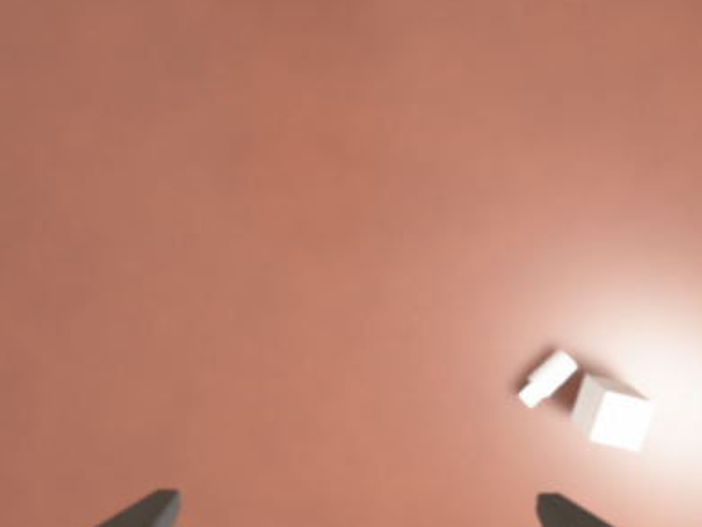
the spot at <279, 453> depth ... 43 cm
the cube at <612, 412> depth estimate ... 40 cm
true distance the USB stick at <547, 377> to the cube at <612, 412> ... 4 cm
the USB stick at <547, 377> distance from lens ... 41 cm
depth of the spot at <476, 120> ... 39 cm
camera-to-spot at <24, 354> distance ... 40 cm
